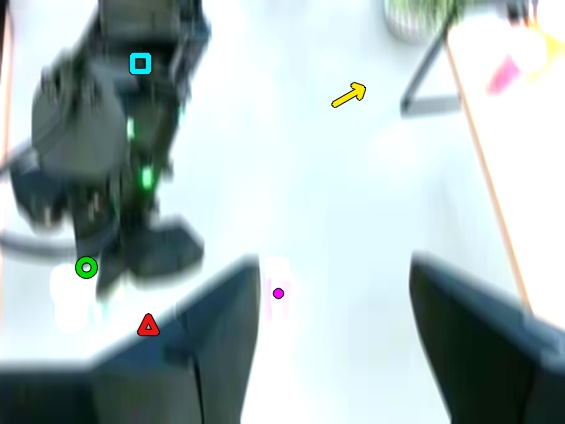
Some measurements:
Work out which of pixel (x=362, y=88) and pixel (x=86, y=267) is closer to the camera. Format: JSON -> {"estimate": "pixel (x=86, y=267)"}
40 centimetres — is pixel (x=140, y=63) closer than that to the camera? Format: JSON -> {"estimate": true}
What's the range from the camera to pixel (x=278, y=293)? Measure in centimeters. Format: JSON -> {"estimate_cm": 45.6}
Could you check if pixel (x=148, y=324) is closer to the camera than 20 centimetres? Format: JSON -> {"estimate": false}
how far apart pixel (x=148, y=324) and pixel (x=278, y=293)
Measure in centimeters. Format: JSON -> {"estimate_cm": 14.7}
